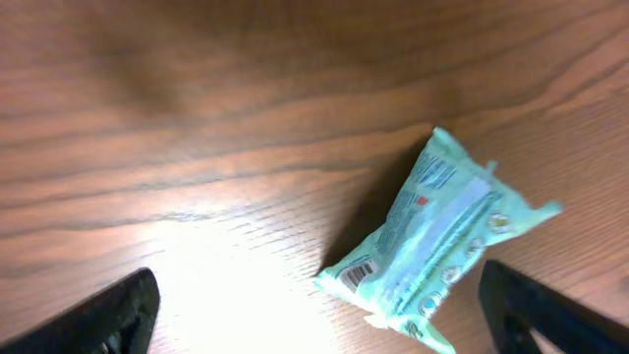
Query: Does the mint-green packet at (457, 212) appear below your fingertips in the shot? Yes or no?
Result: no
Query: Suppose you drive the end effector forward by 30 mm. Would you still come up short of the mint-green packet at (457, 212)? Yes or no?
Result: yes
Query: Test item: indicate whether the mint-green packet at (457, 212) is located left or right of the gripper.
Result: right
